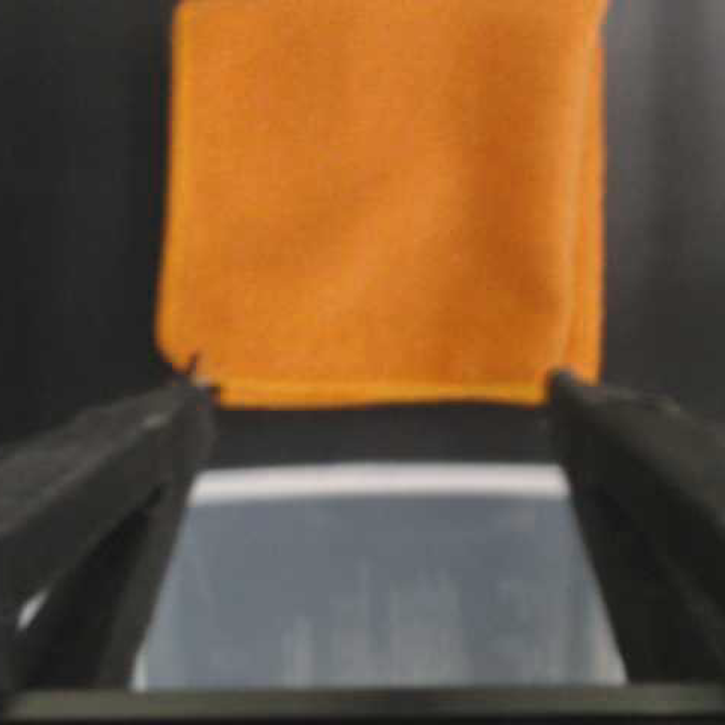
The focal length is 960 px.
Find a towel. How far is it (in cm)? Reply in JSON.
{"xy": [385, 218], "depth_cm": 34.0}
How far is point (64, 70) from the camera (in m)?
0.370
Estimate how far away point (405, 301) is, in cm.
34.2
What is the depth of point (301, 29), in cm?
33.7
